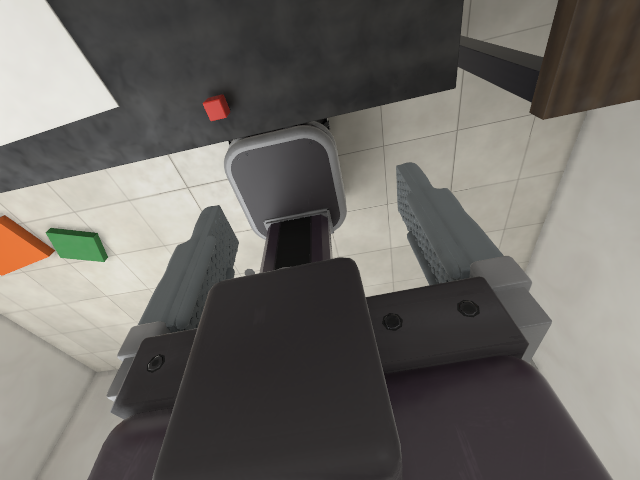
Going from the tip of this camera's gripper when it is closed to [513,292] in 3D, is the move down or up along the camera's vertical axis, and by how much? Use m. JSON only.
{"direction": "down", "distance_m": 0.033}

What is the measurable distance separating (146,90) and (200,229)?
34.9 centimetres

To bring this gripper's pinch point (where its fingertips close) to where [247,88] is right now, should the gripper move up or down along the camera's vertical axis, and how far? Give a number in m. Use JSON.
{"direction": "up", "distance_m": 0.182}

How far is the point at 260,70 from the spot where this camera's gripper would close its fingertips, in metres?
0.29

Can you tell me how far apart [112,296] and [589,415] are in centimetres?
274.3

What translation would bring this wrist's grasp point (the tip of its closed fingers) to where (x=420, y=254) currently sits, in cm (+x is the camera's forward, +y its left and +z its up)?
(-3.2, -5.0, -2.5)

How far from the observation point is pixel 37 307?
73.18 inches

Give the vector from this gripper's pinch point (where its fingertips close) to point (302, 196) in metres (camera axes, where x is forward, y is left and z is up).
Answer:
(0.902, 0.061, 0.145)

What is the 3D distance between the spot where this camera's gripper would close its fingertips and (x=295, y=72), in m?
0.28

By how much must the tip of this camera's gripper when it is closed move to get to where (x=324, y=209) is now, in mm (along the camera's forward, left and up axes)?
(934, -22, 99)

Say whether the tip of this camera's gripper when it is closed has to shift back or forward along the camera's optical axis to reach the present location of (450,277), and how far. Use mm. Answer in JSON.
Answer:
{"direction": "back", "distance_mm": 60}

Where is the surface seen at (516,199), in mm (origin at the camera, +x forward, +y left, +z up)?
(1384, -964, 199)

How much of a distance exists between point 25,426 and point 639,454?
342.4 centimetres

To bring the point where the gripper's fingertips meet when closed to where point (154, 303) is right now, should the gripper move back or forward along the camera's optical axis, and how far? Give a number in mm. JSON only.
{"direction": "back", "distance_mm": 54}

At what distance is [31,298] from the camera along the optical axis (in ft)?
5.90

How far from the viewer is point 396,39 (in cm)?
34.1

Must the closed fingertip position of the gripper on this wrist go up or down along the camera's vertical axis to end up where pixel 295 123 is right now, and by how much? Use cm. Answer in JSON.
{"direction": "up", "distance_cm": 14.8}

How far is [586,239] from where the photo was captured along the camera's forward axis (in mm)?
1231

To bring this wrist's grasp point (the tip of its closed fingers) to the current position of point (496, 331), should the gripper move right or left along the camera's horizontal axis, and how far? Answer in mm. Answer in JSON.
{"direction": "right", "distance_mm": 43}

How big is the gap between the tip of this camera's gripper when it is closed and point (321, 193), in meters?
0.91
